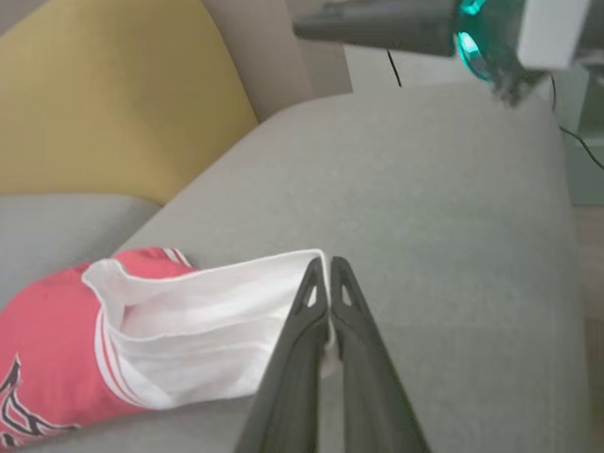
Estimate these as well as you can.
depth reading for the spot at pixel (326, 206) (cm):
32.2
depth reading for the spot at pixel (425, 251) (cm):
24.7
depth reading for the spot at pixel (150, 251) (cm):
28.4
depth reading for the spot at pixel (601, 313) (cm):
47.1
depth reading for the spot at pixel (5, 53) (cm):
66.1
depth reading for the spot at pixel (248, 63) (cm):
75.3
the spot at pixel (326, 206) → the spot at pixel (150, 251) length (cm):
17.0
